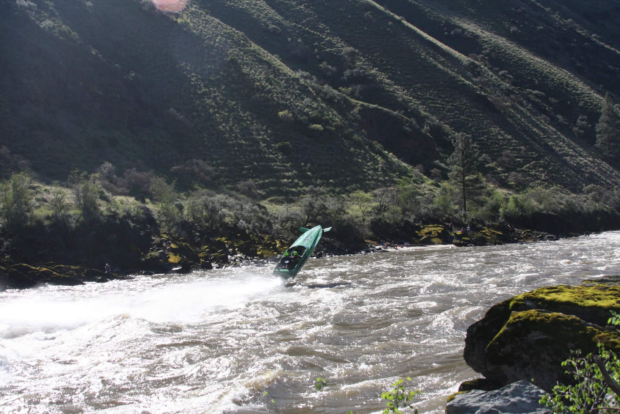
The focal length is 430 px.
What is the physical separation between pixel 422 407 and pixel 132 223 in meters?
24.4

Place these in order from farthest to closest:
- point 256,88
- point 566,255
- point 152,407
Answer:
point 256,88 → point 566,255 → point 152,407

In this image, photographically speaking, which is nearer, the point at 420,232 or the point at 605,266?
the point at 605,266

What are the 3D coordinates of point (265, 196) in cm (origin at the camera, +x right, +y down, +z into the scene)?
(-446, -110, 4303)

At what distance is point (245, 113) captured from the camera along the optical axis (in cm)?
5441

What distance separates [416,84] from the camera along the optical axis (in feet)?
229

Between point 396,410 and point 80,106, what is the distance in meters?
51.2

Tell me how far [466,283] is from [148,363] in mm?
12938

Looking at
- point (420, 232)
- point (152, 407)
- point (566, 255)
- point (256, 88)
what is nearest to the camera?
point (152, 407)

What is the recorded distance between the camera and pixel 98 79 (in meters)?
49.4

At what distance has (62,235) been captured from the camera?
81.4 feet

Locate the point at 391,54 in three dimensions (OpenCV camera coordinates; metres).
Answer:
(14.43, -26.85, 75.06)

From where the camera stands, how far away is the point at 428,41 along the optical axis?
79.6 meters

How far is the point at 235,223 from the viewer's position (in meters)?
31.9

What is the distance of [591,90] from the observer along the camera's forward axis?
77.4 m

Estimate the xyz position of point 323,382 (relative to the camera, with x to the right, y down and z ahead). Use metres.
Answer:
(0.15, 1.93, 4.71)

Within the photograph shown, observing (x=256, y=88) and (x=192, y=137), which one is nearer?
(x=192, y=137)

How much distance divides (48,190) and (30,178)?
4.48 feet

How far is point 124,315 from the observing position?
47.4 ft

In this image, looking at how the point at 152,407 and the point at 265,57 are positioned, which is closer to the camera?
the point at 152,407

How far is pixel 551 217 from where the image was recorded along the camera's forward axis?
1750 inches

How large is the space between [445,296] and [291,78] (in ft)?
177

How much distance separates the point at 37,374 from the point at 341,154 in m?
45.2
